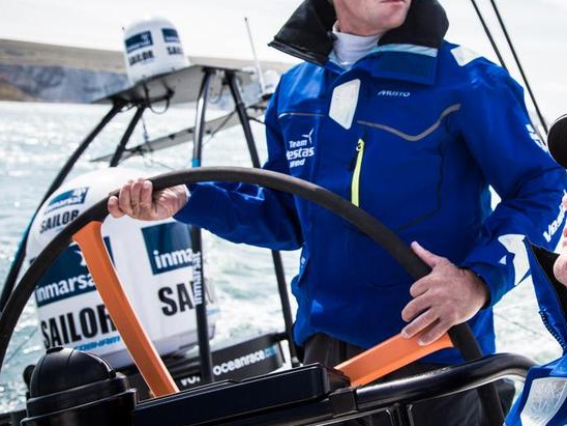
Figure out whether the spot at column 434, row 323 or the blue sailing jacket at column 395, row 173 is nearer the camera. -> the spot at column 434, row 323
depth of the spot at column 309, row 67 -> approx. 7.0 ft
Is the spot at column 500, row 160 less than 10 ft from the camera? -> yes
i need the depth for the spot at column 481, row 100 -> approx. 6.2 ft
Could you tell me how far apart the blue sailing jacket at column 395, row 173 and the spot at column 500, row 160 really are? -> approx. 0.6 ft
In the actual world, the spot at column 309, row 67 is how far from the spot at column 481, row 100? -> approx. 1.4 ft
